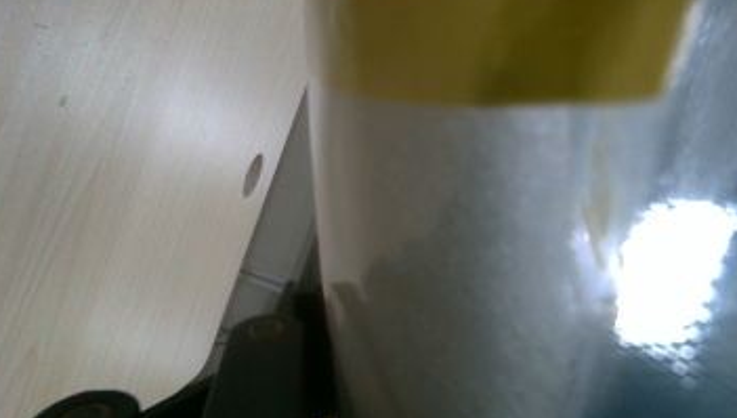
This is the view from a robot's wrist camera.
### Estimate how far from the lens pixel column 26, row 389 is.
roughly 9.6 in

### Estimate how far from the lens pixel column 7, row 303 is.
roughly 8.1 in

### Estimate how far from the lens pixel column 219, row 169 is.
roughly 16.2 in

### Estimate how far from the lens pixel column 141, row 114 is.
roughly 10.3 in

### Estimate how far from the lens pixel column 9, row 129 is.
roughly 6.9 in

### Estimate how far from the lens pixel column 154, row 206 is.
roughly 12.4 in

